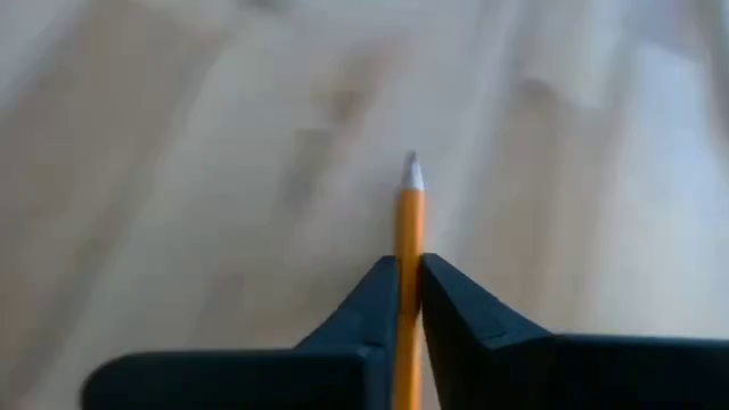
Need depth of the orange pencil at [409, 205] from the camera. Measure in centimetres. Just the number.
11.9
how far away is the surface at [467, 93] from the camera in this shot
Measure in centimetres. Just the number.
14.2
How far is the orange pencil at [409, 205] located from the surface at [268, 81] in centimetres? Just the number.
6.2
